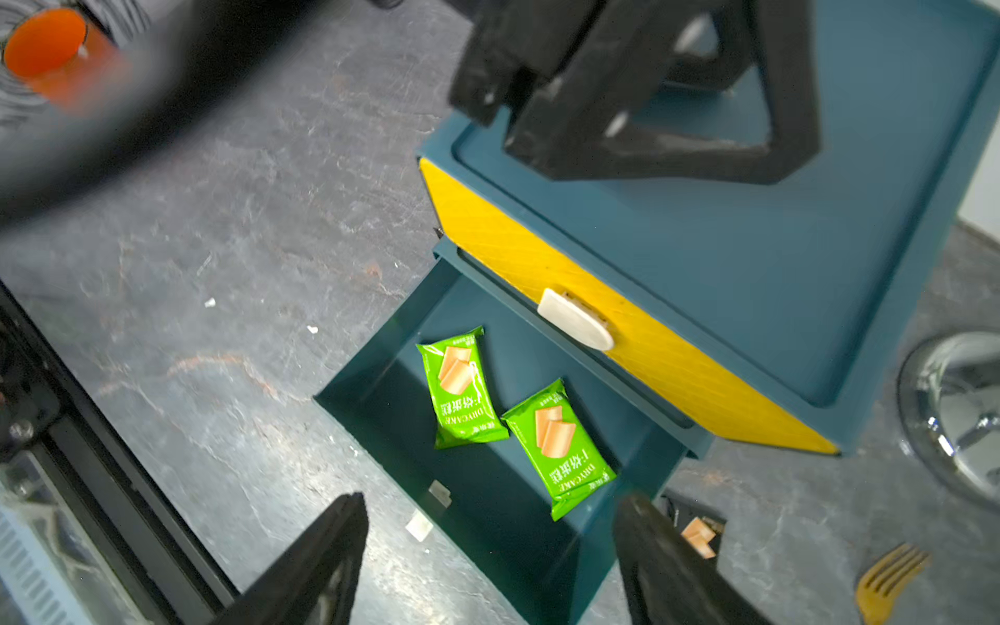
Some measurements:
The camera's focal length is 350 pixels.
Operator: From the wrist camera, does the green packet at <543, 422> show up left or right of the gripper?
Robot: Right.
Operator: From the wrist cam's point of view, where is the gold fork at <894, 571> relative to the gripper's aim, horizontally and vertically in cm?
Robot: Right by 33.6 centimeters / down by 22.4 centimeters.
Operator: Distance and direction, both horizontal and vertical, from the gripper's aim to the blue tray at <783, 274> in cm?
Robot: Right by 10.7 centimeters / up by 4.1 centimeters.
Operator: Along the line the hand is pointing, how far ahead of the fingertips does the blue tray at <783, 274> lie in cm?
Robot: 5.9 centimeters.
Operator: What forward distance along the tool axis separates the fingertips from the green packet at <543, 422> in cm?
Robot: 16.1 centimeters.
Operator: How far does the hand have to reach forward to get level with the gold fork at <894, 571> in cm?
Robot: 11.1 centimeters.
